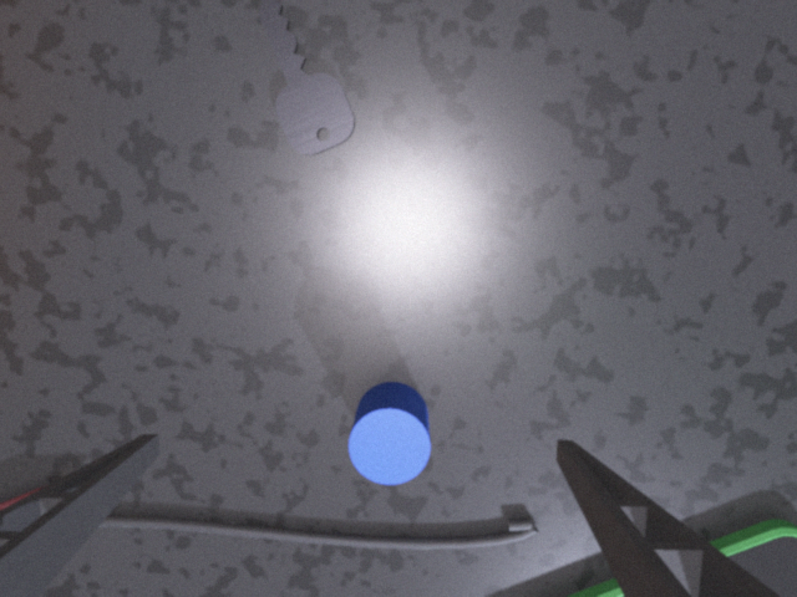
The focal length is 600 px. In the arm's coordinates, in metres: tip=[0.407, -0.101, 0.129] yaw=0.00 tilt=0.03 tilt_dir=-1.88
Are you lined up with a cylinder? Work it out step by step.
Cylinder: pixel (390, 433)
Spot straight below the gripper: (376, 353)
Error right in the picture ≈ 0.005 m
Error up in the picture ≈ -0.017 m
Picture right, in the arm's axes = (cos(yaw), sin(yaw)) = (cos(0.00), sin(0.00)) = (1.000, 0.000)
Picture up, in the arm's axes = (-sin(yaw), cos(yaw)) = (0.000, 1.000)
Move = error right * picture right + error up * picture up = 0.005 * (1.000, 0.000) + (-0.017) * (0.000, 1.000) = (0.005, -0.017) m
Goal = tip + move = (0.407, -0.101) + (0.005, -0.017) = (0.412, -0.118) m
Distance to move = sqrt(0.005^2 + (-0.017)^2) = 0.018 m
Lined up (within 0.02 m)? 0.018 < 0.02, so yes
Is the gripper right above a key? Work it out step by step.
Key: pixel (305, 92)
Spot straight below the gripper: (376, 353)
Error right in the picture ≈ -0.021 m
Error up in the picture ≈ 0.082 m
Picture right, in the arm's axes = (cos(yaw), sin(yaw)) = (cos(0.00), sin(0.00)) = (1.000, 0.000)
Picture up, in the arm's axes = (-sin(yaw), cos(yaw)) = (0.000, 1.000)
Move = error right * picture right + error up * picture up = -0.021 * (1.000, 0.000) + 0.082 * (0.000, 1.000) = (-0.021, 0.082) m
Goal = tip + move = (0.407, -0.101) + (-0.021, 0.082) = (0.386, -0.019) m
Distance to move = sqrt((-0.021)^2 + 0.082^2) = 0.085 m
Lined up (within 0.02 m)? 0.085 >= 0.02, so no
